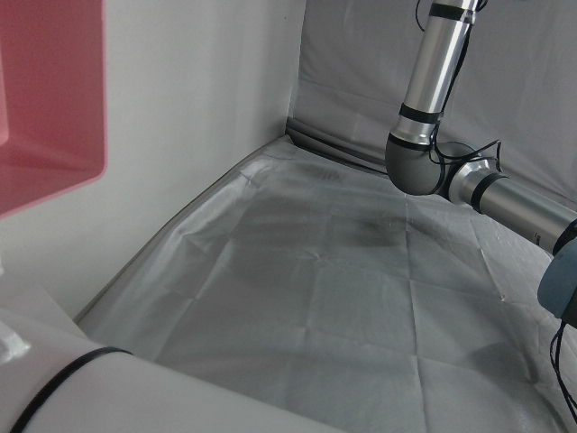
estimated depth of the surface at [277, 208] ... 97.9 centimetres
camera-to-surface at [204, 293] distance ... 67.8 centimetres
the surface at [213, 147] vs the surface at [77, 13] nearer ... the surface at [77, 13]
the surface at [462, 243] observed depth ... 101.8 centimetres
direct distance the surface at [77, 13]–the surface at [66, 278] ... 32.7 centimetres
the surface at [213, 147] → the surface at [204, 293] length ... 33.4 centimetres
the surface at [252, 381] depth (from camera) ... 55.6 centimetres
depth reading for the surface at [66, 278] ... 53.1 centimetres
